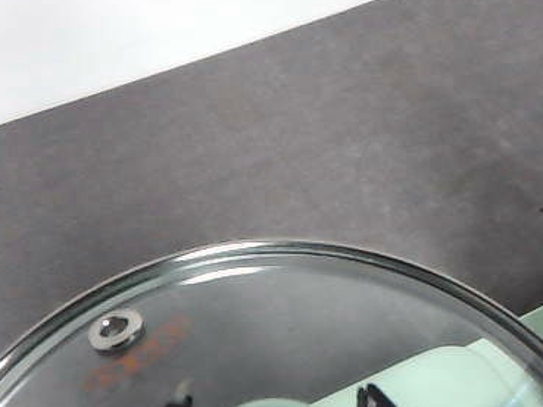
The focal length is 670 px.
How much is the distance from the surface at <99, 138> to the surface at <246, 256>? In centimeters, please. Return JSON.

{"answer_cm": 43.3}

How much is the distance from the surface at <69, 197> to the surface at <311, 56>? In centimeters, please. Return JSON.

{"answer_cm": 26.3}

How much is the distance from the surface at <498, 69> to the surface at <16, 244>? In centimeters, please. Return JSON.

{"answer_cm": 44.7}

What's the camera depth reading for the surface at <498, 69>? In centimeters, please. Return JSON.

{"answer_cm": 62.8}

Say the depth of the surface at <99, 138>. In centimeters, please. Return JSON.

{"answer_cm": 57.7}

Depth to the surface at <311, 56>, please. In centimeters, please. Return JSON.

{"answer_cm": 64.5}

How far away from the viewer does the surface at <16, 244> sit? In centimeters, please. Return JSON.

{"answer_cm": 50.8}

